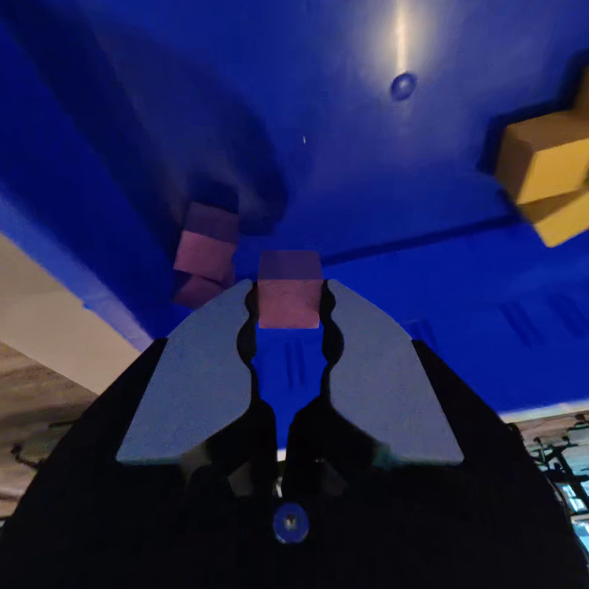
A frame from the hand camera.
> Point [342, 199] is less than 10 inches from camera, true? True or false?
true
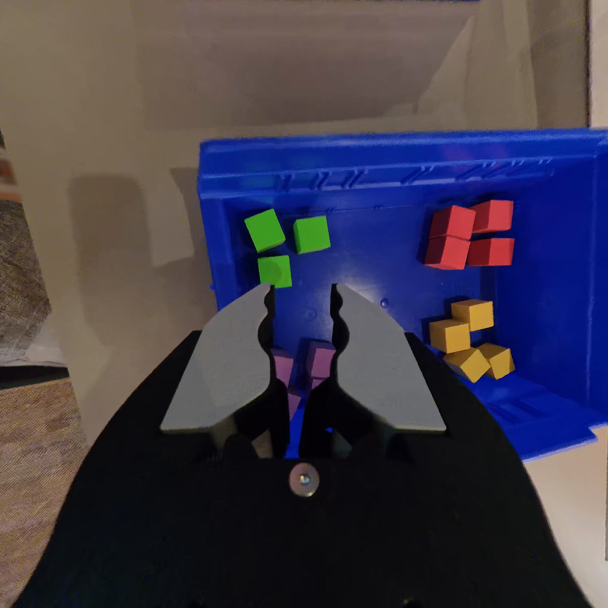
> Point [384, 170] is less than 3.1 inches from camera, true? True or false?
false
